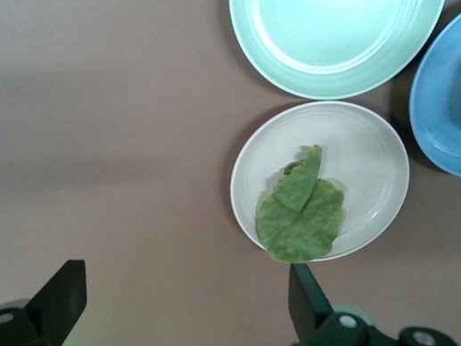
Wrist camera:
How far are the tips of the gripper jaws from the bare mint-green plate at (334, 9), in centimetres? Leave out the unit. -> 29.6
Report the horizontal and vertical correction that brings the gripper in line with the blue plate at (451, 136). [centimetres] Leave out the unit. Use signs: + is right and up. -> [+27.7, +5.7]
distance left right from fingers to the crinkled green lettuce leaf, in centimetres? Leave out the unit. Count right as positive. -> +11.9
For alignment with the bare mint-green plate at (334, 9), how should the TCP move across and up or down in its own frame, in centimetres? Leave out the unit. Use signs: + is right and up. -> [+13.3, +18.4]
